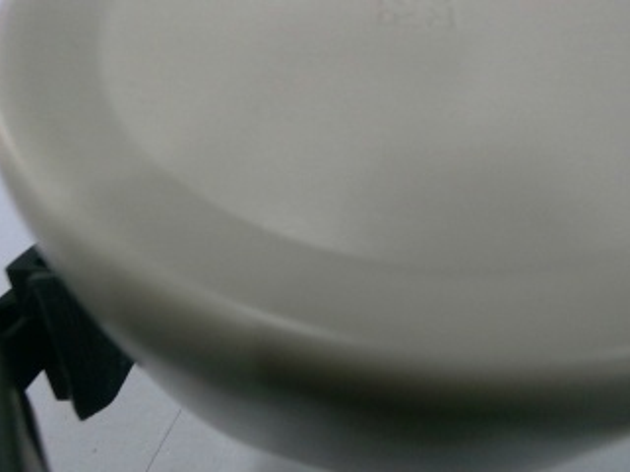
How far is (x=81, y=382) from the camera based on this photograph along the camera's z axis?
0.08m

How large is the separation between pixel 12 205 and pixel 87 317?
0.612 ft

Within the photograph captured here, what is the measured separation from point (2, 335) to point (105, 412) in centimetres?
11.3

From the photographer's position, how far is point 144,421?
16.6 centimetres

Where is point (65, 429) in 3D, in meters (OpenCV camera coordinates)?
(-0.094, 0.073, 0.166)

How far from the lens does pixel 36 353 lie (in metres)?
0.08

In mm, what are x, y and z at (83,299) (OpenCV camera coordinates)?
(-39, 11, 75)

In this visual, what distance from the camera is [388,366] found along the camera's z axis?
61 mm

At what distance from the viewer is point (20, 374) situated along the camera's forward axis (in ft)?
0.24

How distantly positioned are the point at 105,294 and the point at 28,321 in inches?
0.66

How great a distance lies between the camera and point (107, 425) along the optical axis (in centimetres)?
16.6

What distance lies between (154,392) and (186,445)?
0.082 feet

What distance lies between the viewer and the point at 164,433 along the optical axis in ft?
0.54

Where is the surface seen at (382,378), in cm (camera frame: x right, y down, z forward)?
(1.0, 2.1, 6.1)

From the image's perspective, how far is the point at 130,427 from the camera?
16.5 cm

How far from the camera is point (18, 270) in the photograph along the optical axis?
7.6 centimetres
